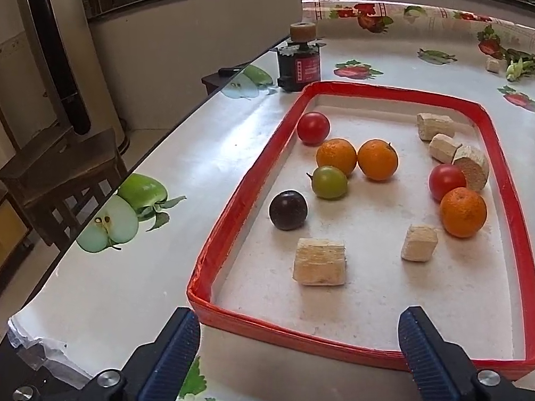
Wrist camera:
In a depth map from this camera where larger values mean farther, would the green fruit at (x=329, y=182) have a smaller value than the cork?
yes
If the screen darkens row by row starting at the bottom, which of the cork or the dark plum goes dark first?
the dark plum
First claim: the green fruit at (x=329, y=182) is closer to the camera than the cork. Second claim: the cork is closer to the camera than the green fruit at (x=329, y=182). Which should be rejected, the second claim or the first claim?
the second claim
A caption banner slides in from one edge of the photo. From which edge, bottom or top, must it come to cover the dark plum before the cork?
bottom
